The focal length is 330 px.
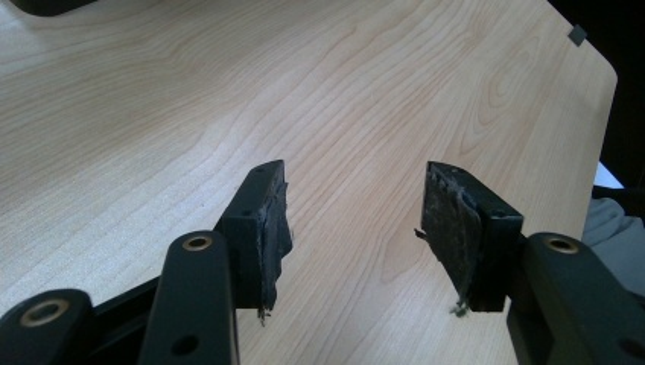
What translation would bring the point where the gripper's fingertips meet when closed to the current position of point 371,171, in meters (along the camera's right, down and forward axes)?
(0.022, -0.009, 0.103)

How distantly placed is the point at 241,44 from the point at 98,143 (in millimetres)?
105

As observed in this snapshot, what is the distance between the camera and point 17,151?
0.467 feet

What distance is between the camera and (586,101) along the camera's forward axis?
37.7cm

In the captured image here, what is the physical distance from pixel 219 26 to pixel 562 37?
1.425 ft

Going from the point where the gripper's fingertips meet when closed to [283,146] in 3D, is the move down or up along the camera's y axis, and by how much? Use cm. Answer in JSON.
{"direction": "up", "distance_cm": 2.3}

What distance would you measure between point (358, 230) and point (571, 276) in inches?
5.43

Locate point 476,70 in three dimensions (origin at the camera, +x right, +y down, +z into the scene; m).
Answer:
(0.145, -0.105, 0.309)

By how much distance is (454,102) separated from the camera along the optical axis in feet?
0.91

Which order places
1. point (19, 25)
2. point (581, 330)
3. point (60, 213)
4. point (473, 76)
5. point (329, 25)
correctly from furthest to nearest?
point (473, 76)
point (329, 25)
point (19, 25)
point (60, 213)
point (581, 330)

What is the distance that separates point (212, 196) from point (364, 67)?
152 millimetres

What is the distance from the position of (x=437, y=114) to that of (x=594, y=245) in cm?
18.5

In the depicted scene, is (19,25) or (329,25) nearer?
(19,25)

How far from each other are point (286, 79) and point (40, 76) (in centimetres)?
12.7

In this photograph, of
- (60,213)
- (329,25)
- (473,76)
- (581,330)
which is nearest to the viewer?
(581,330)

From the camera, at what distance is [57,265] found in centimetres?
13.3

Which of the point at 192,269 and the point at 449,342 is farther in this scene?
the point at 449,342

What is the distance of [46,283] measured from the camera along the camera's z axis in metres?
0.13

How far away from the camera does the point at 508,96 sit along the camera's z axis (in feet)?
1.03

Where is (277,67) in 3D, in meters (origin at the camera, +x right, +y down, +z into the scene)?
(-0.030, -0.076, 0.216)

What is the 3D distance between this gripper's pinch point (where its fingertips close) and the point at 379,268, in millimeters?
94

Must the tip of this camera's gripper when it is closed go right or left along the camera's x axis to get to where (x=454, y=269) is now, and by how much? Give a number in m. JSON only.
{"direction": "right", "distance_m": 0.024}

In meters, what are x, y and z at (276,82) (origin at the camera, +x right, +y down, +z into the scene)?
(-0.030, -0.064, 0.211)

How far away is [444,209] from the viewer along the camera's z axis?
0.298 feet

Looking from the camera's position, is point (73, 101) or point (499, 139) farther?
point (499, 139)

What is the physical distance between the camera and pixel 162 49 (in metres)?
0.19

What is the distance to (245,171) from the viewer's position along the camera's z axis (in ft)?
0.59
